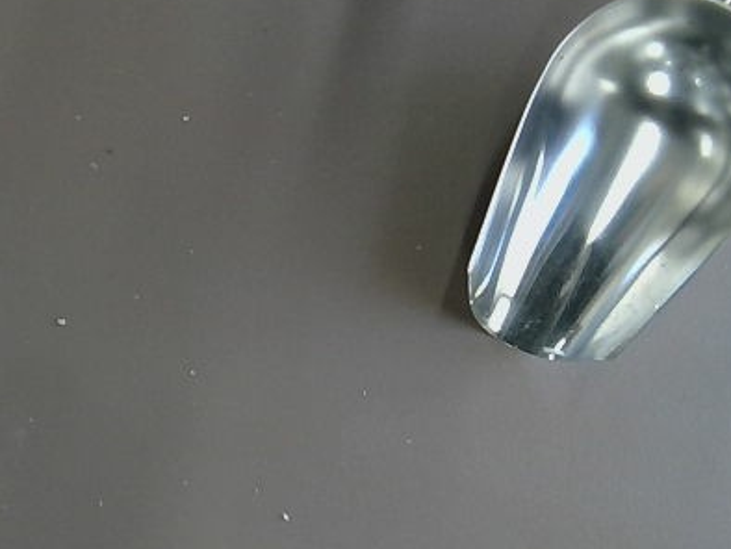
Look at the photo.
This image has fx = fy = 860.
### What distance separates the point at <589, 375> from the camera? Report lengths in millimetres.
365 millimetres.

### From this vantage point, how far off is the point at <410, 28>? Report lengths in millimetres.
366 millimetres.

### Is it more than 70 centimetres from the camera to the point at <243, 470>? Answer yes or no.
No.

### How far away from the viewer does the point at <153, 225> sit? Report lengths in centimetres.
33.9 centimetres.

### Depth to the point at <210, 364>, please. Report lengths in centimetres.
33.8 centimetres.

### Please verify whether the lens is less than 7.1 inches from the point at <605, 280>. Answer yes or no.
No.

